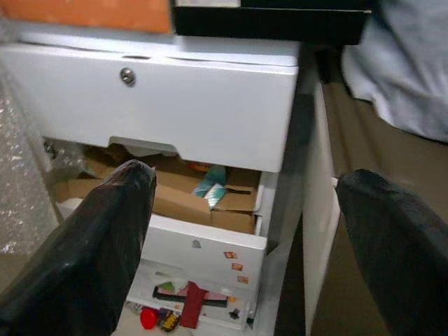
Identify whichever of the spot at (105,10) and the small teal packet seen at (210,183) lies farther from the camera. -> My answer is the small teal packet seen at (210,183).
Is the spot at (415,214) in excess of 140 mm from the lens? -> no
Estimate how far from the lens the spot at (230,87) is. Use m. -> The camera is 0.334 m from the spot at (230,87).
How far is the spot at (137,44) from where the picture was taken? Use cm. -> Its depth is about 35.6 cm.
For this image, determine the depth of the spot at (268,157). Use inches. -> Maybe 15.1 in.
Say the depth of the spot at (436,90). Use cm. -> About 26.5 cm from the camera.
